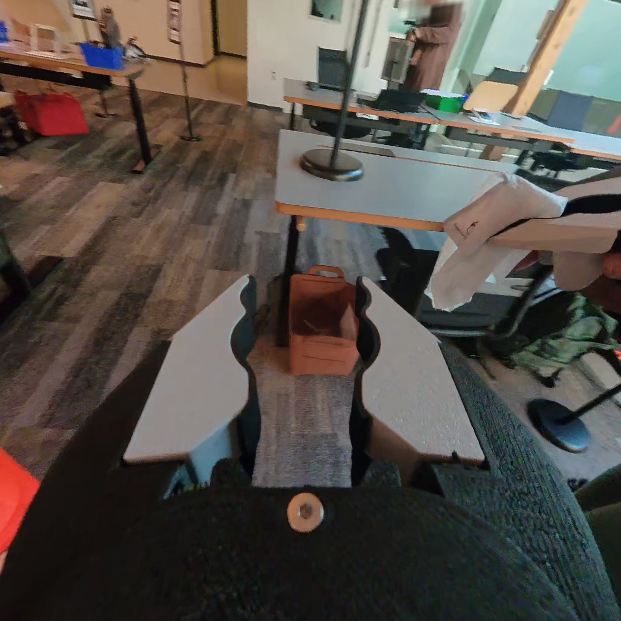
Q1. From the camera, how far is the spot at [108, 133]? No need to be exact. Reply in plain English.
A1. Roughly 3.1 meters from the viewpoint.

Q2. What is the direct line distance between the spot at [108, 133] and the spot at [370, 115]? No need to be exact. Reply in plain English.
A2. About 2.7 meters apart.

Q3. Give me the direct distance from the spot at [489, 452] to the spot at [136, 375]. No need to be exact. Reply in plain English.
A3. Around 0.1 meters, point to point.

Q4. Camera distance of the spot at [39, 2]? No need to be exact. Reply in plain English.
A4. Approximately 1.8 meters.

Q5. distance from camera to the spot at [370, 115]? No need to be exact. Reply in plain English.
A5. It's 2.4 meters away.

Q6. The spot at [608, 50] from the spot at [22, 349], distance? No need to be exact. Reply in plain English.
A6. The distance is about 6.9 meters.

Q7. Would the spot at [608, 50] be farther from the viewpoint than the spot at [489, 452]?
A7. Yep.

